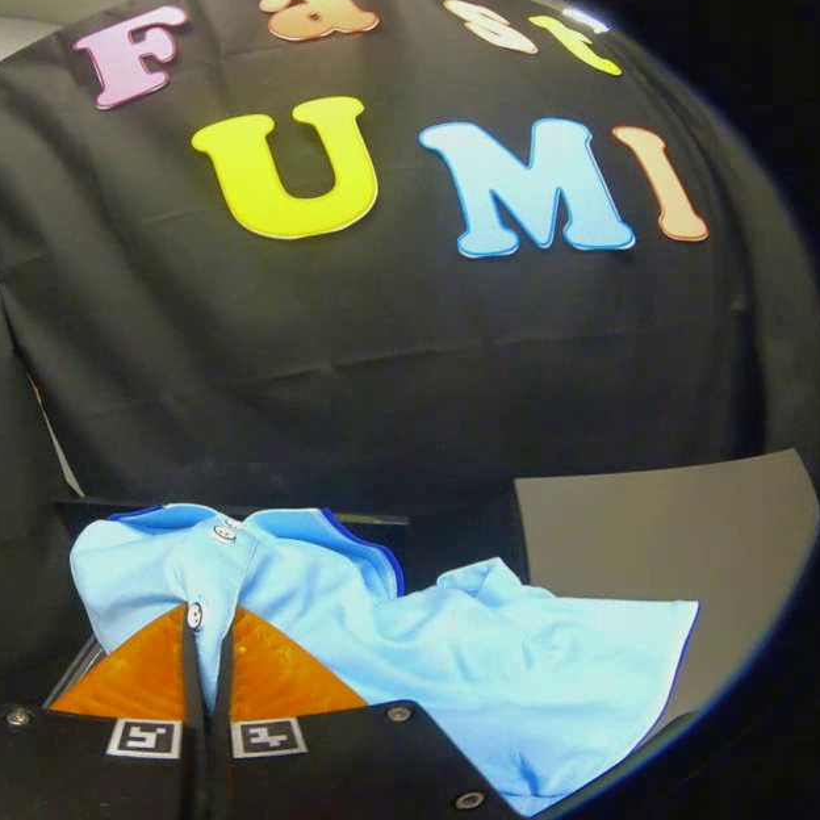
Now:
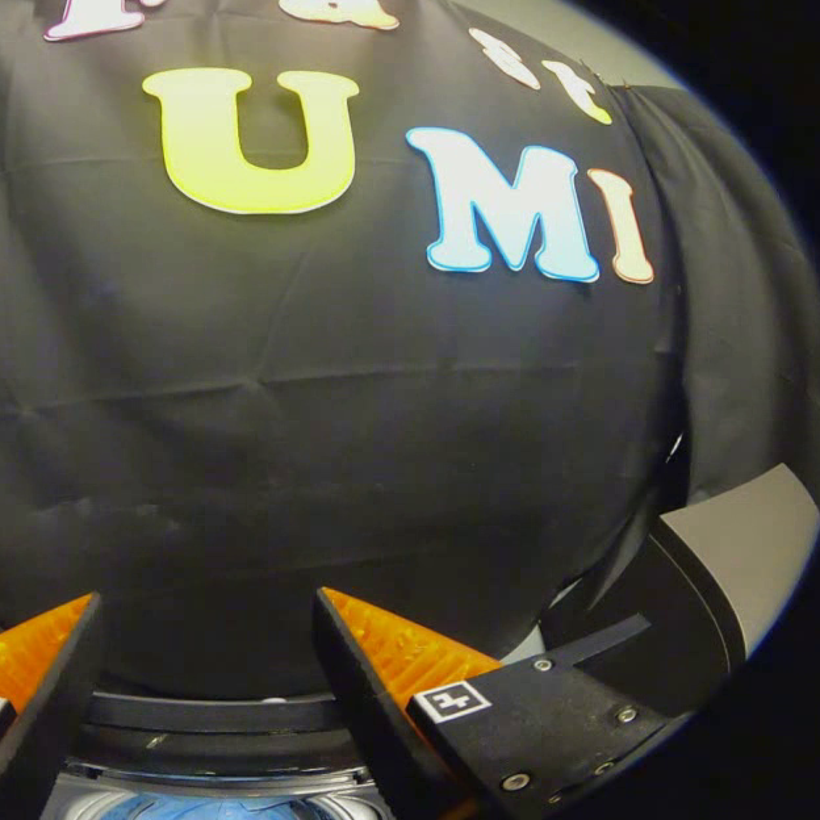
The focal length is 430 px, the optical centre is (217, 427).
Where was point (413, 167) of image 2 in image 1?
[431, 167]
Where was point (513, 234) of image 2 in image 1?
[536, 213]
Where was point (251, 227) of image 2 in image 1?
[307, 249]
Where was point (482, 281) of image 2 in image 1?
[515, 262]
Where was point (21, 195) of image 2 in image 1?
[133, 250]
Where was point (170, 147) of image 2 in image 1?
[230, 195]
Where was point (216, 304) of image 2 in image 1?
[290, 311]
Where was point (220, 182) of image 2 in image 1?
[275, 216]
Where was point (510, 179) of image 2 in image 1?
[524, 159]
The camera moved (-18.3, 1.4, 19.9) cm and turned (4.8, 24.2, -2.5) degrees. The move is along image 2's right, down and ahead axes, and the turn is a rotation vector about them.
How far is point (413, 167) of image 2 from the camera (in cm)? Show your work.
Match in image 1: (431, 167)
Lens distortion: too large to triangulate
Depth ≈ 50.3 cm
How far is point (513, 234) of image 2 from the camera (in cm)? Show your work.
Match in image 1: (536, 213)
Lens distortion: too large to triangulate
Depth ≈ 52.1 cm
